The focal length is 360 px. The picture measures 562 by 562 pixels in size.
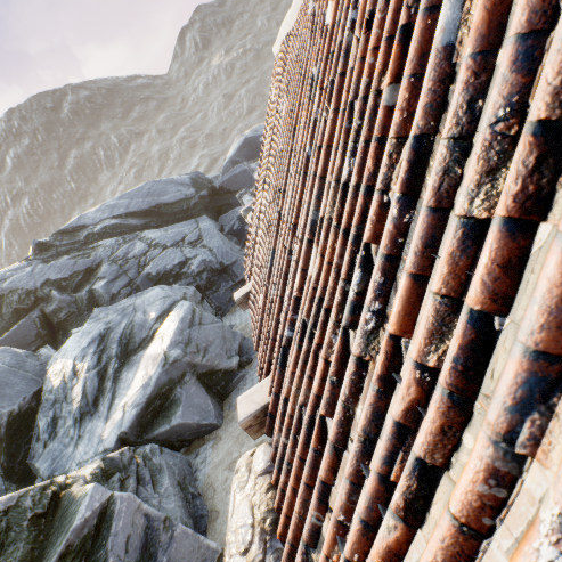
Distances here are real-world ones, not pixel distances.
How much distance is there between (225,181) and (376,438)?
2094 centimetres

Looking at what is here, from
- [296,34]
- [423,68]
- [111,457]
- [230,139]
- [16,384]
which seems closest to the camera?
[423,68]

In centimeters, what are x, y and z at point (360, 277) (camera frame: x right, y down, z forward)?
(35, -1, 160)

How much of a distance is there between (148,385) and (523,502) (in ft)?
31.3

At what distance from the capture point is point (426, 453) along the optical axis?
3.22ft

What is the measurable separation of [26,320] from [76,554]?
48.7 ft

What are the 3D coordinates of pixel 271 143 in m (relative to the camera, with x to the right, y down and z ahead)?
(-0.14, -2.19, 5.82)

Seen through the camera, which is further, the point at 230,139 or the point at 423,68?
the point at 230,139

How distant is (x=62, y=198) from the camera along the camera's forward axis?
76.6 metres

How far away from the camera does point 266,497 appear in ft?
8.47

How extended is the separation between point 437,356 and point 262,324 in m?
3.49

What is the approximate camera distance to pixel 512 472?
740mm

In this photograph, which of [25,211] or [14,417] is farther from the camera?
[25,211]

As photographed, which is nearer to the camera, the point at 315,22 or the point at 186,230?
the point at 315,22

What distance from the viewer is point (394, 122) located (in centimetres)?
143

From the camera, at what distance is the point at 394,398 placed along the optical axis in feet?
4.27

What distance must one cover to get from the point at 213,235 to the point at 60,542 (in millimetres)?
13503

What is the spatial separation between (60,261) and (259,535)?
18.6m

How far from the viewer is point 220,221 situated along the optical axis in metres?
20.4

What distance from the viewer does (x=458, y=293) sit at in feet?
3.31

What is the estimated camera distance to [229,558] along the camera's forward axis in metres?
2.40

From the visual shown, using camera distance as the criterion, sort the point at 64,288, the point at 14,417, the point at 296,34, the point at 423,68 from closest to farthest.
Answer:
the point at 423,68 → the point at 296,34 → the point at 14,417 → the point at 64,288

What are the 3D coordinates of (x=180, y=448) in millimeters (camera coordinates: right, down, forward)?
(-2605, 4355, 9441)
